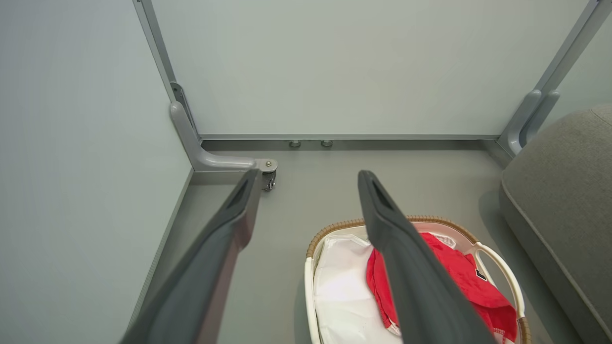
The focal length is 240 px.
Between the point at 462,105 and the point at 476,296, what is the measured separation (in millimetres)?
530

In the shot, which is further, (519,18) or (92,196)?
(519,18)

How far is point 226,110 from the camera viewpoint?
63.5cm

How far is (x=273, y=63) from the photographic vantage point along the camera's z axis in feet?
1.818

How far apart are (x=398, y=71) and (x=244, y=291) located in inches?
23.94

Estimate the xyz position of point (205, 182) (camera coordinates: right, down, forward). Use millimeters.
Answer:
(-277, 27, 668)

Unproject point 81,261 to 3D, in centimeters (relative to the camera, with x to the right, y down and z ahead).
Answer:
(-26.4, 10.6, 27.4)

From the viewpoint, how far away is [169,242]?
1.790 ft

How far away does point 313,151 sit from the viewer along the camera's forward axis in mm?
775

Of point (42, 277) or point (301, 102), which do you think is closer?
point (42, 277)

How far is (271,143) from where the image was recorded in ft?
2.612

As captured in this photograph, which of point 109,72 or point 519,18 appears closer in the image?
point 109,72

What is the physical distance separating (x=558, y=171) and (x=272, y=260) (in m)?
0.572

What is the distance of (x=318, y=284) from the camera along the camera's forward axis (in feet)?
1.386

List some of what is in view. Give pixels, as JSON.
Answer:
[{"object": "upright posts", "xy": [157, 49]}]

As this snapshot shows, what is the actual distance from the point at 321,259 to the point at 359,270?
0.089 metres

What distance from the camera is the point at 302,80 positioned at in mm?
589

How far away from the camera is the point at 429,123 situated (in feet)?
2.320
